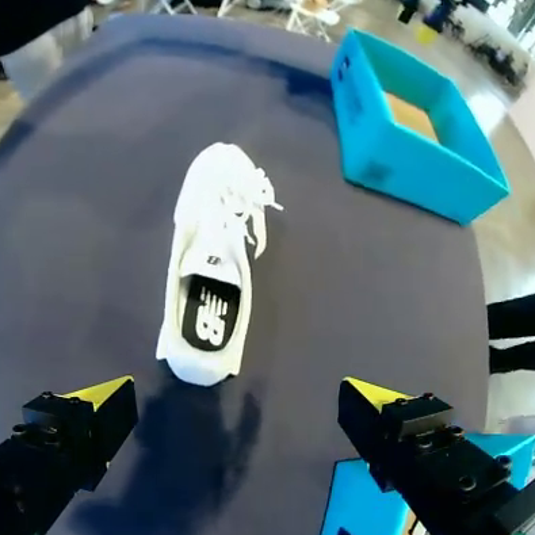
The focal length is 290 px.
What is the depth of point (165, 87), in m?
0.433
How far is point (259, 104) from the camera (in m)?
0.446
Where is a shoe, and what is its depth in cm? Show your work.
Pixel: (213, 270)
Edges: (171, 253), (251, 274)
Size in pixels = sqrt((251 - 171)**2 + (274 - 253)**2) = 83 px
True size ~ 7.4 cm
Distance = focal length * true size / size in pixels = 290 * 7.4 / 83 = 25.9 cm
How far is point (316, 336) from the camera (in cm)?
33.5
